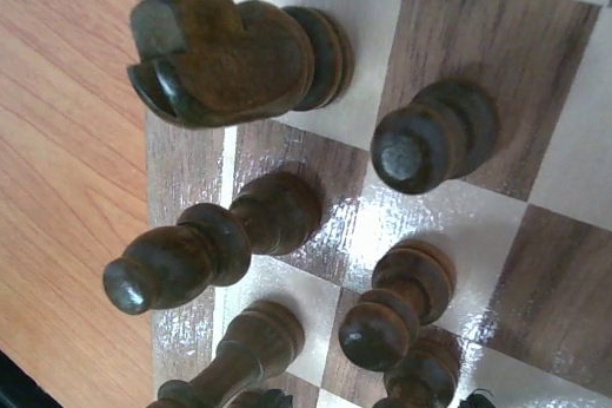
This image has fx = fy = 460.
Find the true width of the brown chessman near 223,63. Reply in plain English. Just about 1.6 centimeters.
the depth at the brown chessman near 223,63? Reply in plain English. About 5.6 centimeters.
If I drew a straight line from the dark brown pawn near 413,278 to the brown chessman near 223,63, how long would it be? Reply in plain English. approx 4.5 centimeters
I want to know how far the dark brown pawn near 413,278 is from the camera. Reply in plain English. Looks like 8.1 centimeters.
